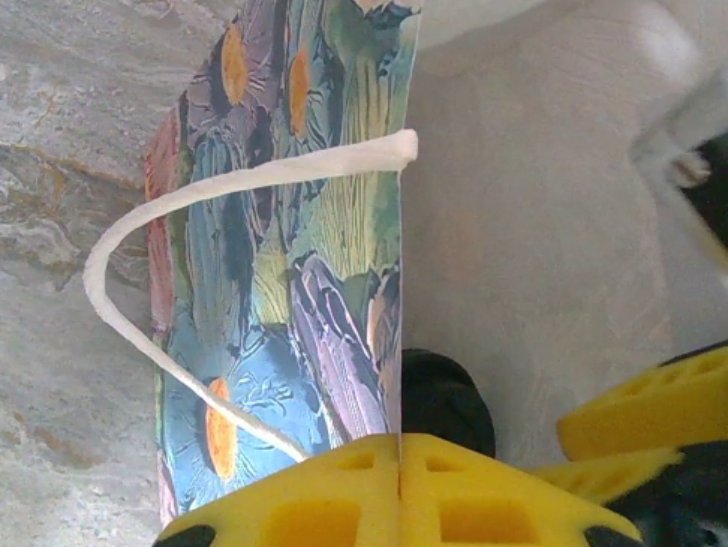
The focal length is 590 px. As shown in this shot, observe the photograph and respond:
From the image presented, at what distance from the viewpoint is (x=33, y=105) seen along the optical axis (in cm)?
30.8

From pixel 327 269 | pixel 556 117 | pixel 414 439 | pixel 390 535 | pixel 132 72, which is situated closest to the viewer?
pixel 390 535

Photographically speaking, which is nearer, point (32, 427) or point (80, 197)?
point (32, 427)

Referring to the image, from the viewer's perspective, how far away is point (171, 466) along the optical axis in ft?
0.937

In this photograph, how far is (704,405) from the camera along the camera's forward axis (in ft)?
0.464

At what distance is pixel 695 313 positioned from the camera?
0.175 meters

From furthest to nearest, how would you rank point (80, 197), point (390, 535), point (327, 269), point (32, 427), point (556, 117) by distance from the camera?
point (80, 197), point (32, 427), point (556, 117), point (327, 269), point (390, 535)

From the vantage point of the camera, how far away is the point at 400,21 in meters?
0.098

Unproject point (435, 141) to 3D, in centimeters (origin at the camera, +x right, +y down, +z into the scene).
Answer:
(3.3, -6.2, 27.2)

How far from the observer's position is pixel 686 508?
97mm

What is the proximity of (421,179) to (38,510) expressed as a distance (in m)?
0.242

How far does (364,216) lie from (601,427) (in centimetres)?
10.7

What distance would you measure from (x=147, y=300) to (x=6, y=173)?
0.307 feet

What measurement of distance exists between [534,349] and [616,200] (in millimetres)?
68

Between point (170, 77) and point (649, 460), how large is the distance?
322 mm

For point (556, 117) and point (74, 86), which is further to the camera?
point (74, 86)

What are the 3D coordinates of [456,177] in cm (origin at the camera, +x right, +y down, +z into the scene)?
(4.2, -4.4, 26.5)

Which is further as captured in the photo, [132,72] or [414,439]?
[132,72]

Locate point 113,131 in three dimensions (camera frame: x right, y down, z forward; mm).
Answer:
(-138, -78, 325)

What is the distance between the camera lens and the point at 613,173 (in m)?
0.201

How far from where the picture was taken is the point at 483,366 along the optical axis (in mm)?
259

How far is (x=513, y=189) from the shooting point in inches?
9.39

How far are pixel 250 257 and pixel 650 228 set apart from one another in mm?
129
